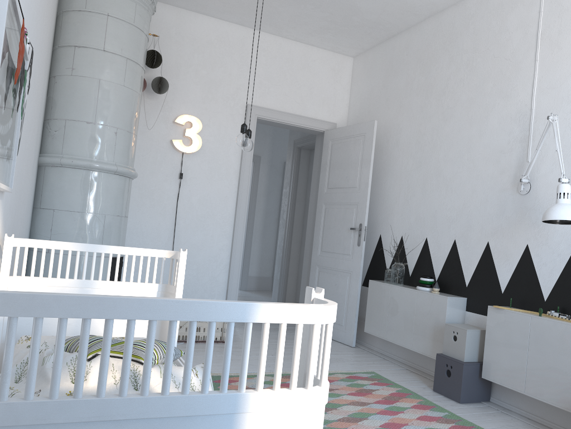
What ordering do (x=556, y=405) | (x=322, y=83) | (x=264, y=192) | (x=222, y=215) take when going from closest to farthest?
(x=556, y=405) → (x=222, y=215) → (x=322, y=83) → (x=264, y=192)

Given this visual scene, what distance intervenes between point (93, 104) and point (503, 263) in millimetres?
3101

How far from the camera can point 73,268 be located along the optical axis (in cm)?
360

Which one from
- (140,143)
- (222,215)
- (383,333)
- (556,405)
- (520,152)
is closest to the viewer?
(556,405)

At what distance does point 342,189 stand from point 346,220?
323mm

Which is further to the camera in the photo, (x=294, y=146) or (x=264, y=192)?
(x=264, y=192)

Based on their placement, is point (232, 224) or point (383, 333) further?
point (232, 224)

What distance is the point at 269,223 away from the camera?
8.22m

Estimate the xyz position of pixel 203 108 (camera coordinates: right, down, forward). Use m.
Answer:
(-0.78, -1.04, 4.68)

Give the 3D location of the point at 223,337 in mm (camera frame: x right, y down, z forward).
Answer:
(-506, 972, 4062)

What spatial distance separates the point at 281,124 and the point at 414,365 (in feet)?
8.65

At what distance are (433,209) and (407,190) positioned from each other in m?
0.39

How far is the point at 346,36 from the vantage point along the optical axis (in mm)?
4818

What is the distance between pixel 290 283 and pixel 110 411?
558cm

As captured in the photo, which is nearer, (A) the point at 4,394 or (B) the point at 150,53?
(A) the point at 4,394

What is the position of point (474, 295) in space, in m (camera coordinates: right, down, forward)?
(1.33, 0.54, 3.46)

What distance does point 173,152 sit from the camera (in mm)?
4572

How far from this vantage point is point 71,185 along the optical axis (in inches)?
142

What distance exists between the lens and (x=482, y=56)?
3.65 m

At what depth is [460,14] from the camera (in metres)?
3.91

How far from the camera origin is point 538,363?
9.09ft

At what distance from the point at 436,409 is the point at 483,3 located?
2.89m

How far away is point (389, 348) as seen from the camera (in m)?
4.21
